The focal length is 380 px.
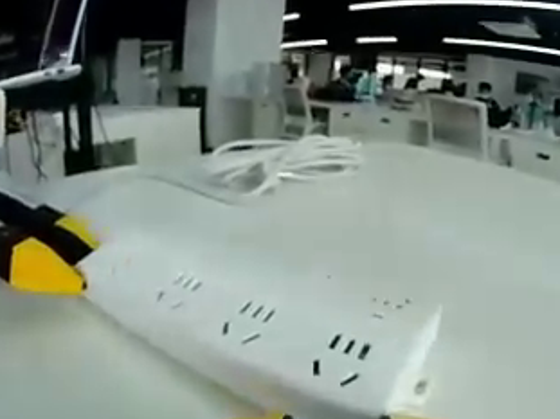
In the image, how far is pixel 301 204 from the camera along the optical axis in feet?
1.432

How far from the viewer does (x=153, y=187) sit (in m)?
0.510

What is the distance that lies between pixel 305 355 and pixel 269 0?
5311mm

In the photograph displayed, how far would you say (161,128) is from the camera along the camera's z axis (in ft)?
6.972

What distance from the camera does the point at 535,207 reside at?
482 mm

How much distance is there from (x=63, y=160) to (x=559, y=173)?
263.1 centimetres

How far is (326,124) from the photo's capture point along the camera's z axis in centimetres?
326.3

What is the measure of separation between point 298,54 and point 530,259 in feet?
18.872

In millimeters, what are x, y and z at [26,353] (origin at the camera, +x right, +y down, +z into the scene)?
(-153, 77, 177)

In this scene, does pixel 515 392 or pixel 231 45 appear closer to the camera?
pixel 515 392

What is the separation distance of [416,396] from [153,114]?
219.2cm

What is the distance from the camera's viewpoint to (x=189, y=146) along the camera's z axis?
2.226m

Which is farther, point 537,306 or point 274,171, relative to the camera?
point 274,171

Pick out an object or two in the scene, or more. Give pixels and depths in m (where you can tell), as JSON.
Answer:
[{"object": "strip", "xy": [260, 313], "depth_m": 0.176}, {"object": "coiled white cable", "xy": [287, 157]}]

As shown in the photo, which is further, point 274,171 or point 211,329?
point 274,171

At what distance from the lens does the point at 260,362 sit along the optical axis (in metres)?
0.150

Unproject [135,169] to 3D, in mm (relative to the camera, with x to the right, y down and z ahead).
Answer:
(-249, -72, 627)

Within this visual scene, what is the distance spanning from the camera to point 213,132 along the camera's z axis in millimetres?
4675
